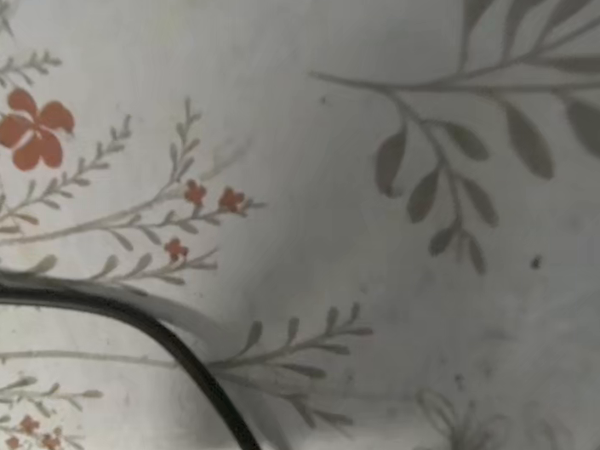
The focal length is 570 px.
Report the point-to-point distance between the surface at (405, 43) and the surface at (493, 373).
The distance is about 2.0 inches.
What's the range from the camera to the surface at (566, 418)?
It's roughly 3.8 inches from the lens.
I need the actual distance from the surface at (493, 433) to the surface at (566, 418), not the on-screen one.
It's about 0.5 inches.
How far off is the surface at (444, 233) from whoever took this picture?
Maybe 3.7 inches.
Tell me the distance from the camera to the surface at (405, 43).
Estimated at 3.6 inches.
